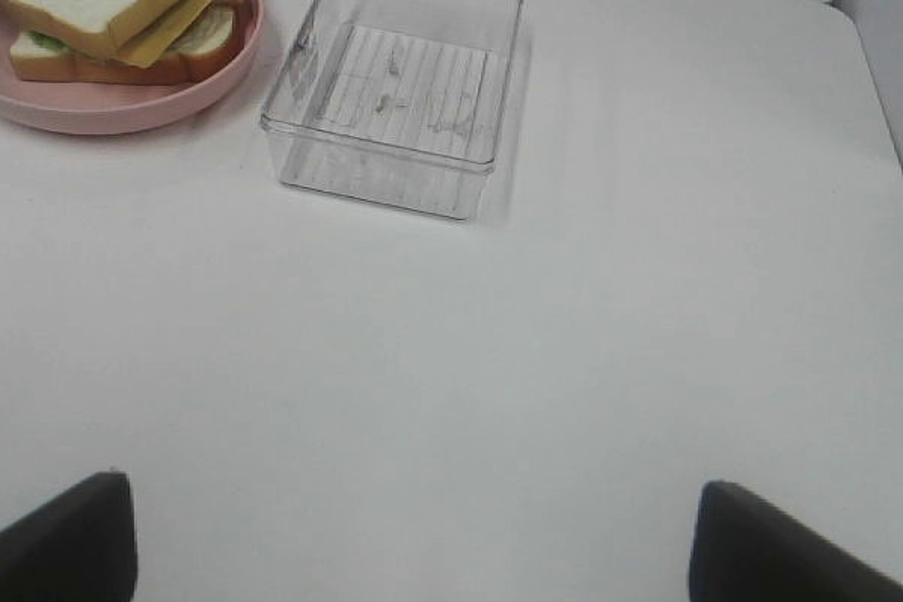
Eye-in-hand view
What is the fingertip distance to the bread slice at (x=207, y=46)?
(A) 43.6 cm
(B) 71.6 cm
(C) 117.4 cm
(A)
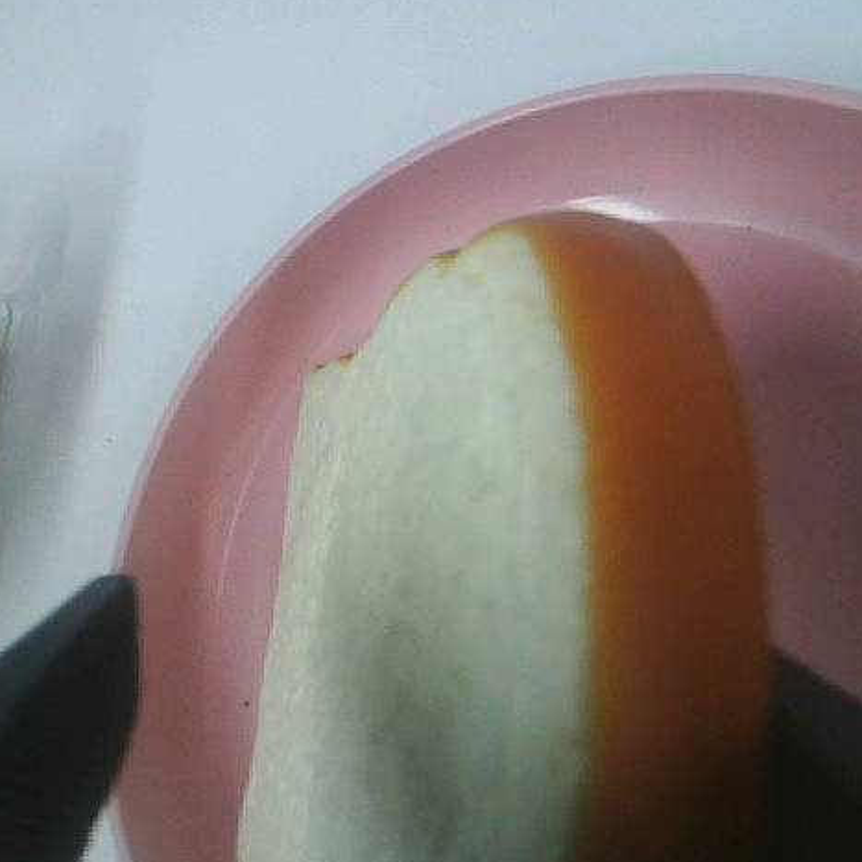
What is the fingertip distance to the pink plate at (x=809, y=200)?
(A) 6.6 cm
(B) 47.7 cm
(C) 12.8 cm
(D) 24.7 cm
(C)
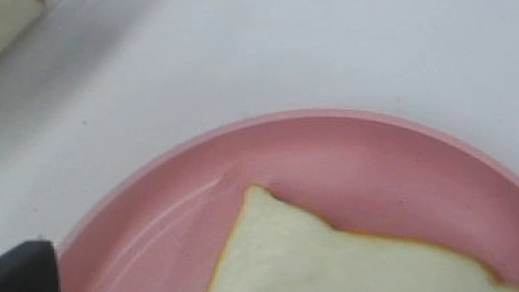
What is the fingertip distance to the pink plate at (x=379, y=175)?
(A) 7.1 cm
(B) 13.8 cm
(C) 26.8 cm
(B)
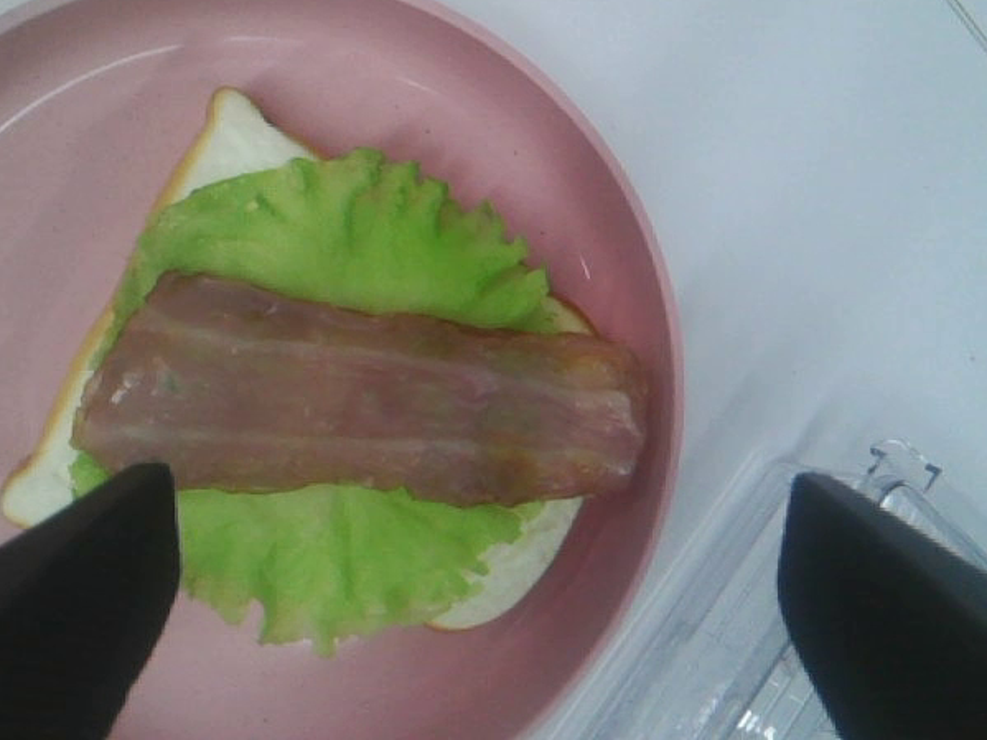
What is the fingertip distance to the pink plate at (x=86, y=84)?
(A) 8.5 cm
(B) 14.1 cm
(B)
